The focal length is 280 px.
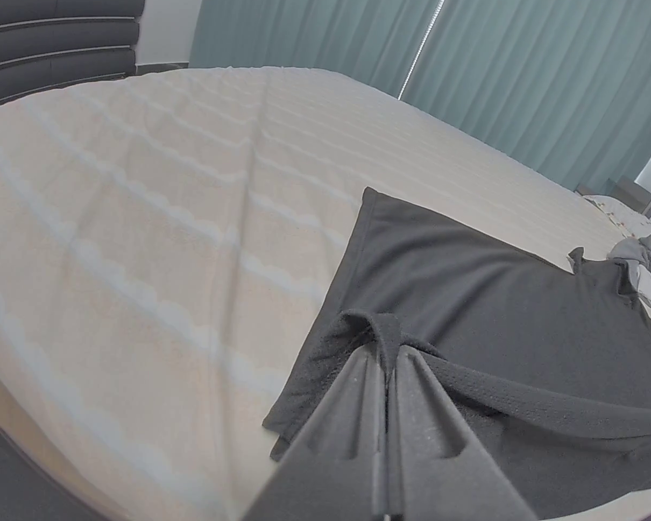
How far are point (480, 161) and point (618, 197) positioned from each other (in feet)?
4.68

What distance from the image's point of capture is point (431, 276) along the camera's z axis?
0.865ft

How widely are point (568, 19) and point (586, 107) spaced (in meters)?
0.54

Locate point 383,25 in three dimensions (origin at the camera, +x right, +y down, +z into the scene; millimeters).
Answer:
(279, -1330, 1213)

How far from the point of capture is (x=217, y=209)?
0.809 feet

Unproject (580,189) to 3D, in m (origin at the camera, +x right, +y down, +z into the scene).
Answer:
(1.602, -0.391, 1.267)

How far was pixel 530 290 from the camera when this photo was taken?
28.9cm

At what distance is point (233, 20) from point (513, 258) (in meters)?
2.20

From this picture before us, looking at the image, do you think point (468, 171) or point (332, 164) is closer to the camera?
point (332, 164)

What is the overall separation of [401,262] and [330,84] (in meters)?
0.86

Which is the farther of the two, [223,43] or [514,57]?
[223,43]

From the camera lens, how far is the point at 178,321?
0.557 feet

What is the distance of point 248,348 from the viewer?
17.4 cm

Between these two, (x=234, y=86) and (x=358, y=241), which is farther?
(x=234, y=86)

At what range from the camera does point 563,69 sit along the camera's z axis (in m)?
0.94

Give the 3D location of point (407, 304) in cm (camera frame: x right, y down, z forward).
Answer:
(6.7, 3.9, 22.9)

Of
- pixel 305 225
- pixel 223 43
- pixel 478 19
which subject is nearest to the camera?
pixel 305 225

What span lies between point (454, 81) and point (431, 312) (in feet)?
5.22

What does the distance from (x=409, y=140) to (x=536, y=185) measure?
22.58 inches

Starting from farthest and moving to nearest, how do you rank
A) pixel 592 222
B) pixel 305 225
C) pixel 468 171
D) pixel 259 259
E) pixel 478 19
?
pixel 478 19 > pixel 592 222 > pixel 468 171 > pixel 305 225 > pixel 259 259

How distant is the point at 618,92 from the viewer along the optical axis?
0.85 m

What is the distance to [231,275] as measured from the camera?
0.664 feet

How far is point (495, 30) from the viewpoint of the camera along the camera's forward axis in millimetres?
985
